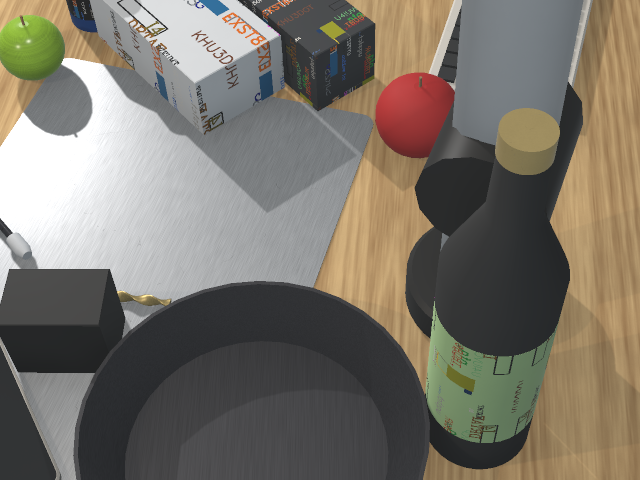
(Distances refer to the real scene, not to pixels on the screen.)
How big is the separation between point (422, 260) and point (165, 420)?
0.227m

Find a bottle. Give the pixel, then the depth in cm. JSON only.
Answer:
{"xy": [497, 304], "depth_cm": 57.7}

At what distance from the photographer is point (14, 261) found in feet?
2.795

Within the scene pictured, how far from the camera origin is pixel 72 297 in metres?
0.747

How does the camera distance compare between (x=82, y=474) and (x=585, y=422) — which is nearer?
(x=82, y=474)

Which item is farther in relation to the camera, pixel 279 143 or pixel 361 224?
pixel 279 143

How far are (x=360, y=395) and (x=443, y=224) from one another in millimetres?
152

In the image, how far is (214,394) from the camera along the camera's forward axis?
765 millimetres

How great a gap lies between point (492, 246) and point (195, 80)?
40.2 cm

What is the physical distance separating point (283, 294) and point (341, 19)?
11.05 inches

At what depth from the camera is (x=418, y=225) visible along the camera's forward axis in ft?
2.834

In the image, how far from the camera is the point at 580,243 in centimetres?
84.7

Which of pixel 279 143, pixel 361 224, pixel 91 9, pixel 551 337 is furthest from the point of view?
pixel 91 9

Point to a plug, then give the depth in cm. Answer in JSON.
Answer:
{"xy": [16, 242], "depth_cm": 84.7}

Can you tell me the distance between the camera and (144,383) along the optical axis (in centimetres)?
76.2

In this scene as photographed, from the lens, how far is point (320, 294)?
0.768 metres

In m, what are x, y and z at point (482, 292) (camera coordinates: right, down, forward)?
(0.090, 0.029, 0.577)

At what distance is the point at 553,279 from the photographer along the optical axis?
0.580 metres

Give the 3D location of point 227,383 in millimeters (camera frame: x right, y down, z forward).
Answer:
(-68, 106, 771)
